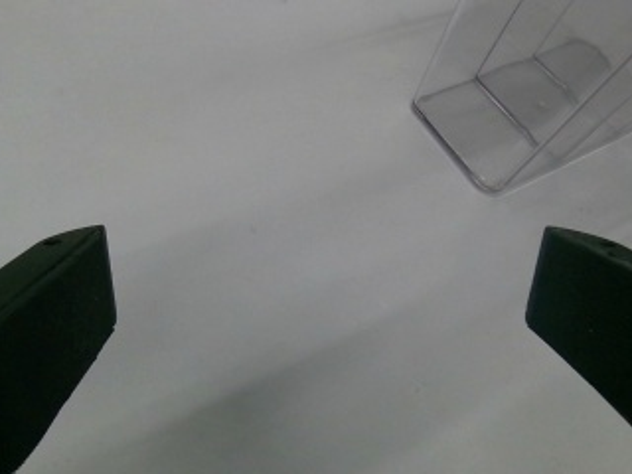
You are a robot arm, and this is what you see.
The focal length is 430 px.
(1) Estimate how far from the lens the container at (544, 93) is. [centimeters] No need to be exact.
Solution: 22 centimeters, roughly.
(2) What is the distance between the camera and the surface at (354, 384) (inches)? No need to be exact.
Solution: 6 inches from the camera.
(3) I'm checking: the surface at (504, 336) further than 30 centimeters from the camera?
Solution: no
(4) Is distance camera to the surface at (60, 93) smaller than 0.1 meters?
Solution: no
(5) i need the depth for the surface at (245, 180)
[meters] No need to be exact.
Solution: Estimated at 0.17 meters.
